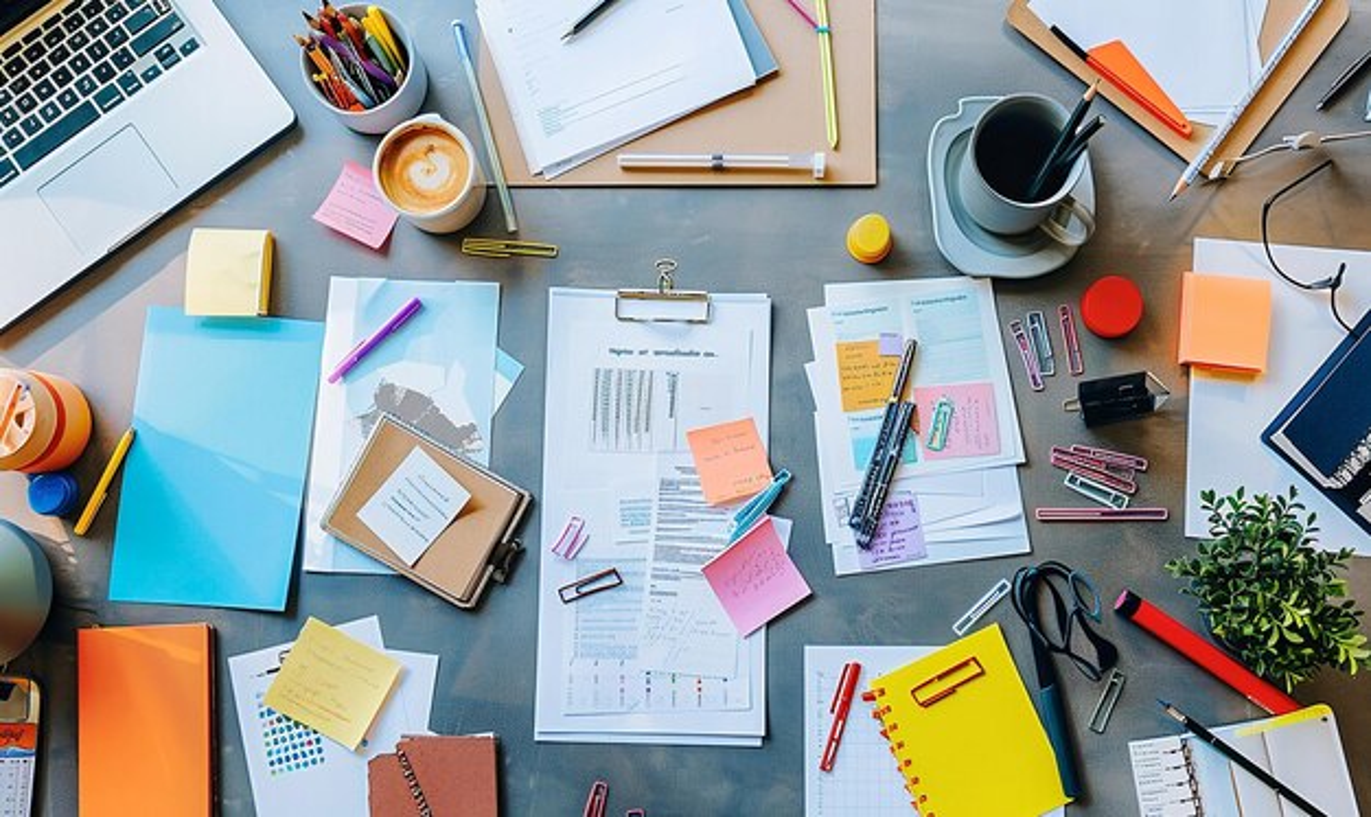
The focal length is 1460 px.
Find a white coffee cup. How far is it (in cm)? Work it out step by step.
Pixel: (1015, 169)
Opposite edges: (995, 104), (1063, 244)
Span in the image = √((1063 − 995)² + (244 − 104)²) = 156 px
Real span ≈ 10.4 cm
Distance from the camera = focal length × real span / span in the image = 1460 × 10.4 / 156 = 97.3 cm
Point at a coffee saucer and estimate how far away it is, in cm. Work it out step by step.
Pixel: (964, 228)
Opposite edges: (934, 125), (1030, 277)
Span in the image = √((1030 − 934)² + (277 − 125)²) = 180 px
Real span ≈ 12.3 cm
Distance from the camera = focal length × real span / span in the image = 1460 × 12.3 / 180 = 99.8 cm
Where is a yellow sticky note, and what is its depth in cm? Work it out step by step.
Pixel: (333, 684)
Opposite edges: (281, 669), (388, 695)
Span in the image = √((388 − 281)² + (695 − 669)²) = 110 px
Real span ≈ 7.5 cm
Distance from the camera = focal length × real span / span in the image = 1460 × 7.5 / 110 = 99.5 cm
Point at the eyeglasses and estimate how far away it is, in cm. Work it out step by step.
Pixel: (1291, 279)
Opposite edges: (1280, 189), (1350, 334)
Span in the image = √((1350 − 1280)² + (334 − 189)²) = 161 px
Real span ≈ 10.9 cm
Distance from the camera = focal length × real span / span in the image = 1460 × 10.9 / 161 = 98.8 cm
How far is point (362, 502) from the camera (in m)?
1.003
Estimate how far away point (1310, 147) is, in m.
1.014
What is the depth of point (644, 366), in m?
1.011
